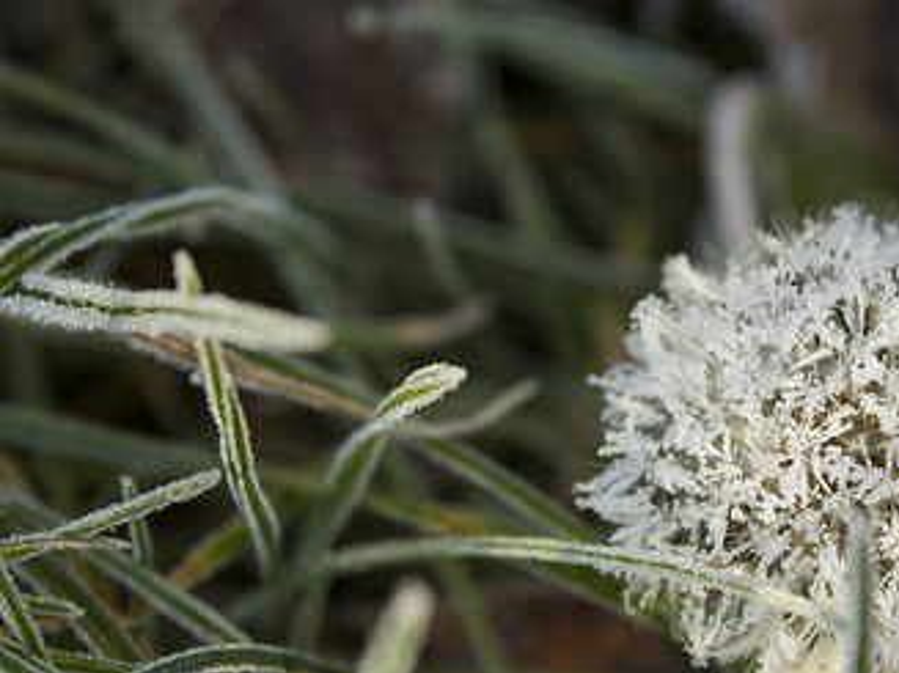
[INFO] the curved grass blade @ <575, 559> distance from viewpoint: 0.130 m
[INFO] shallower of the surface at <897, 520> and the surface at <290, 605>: the surface at <897, 520>
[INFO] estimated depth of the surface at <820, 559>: 0.128 m
